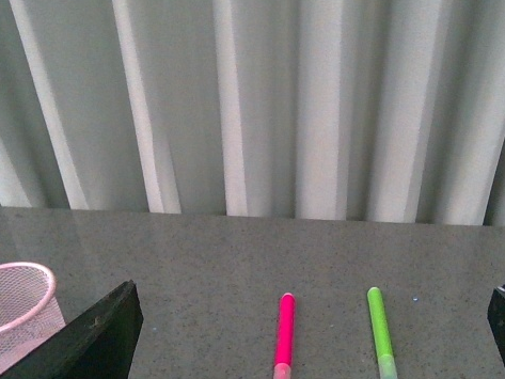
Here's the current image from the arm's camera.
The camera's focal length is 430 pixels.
tip-to-green marker offset: Right by 101 mm, down by 261 mm, forward by 220 mm
the pink pen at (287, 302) along-axis offset from the jaw tips: 275 mm
up-down alignment to the pink pen, tool frame: Down by 264 mm
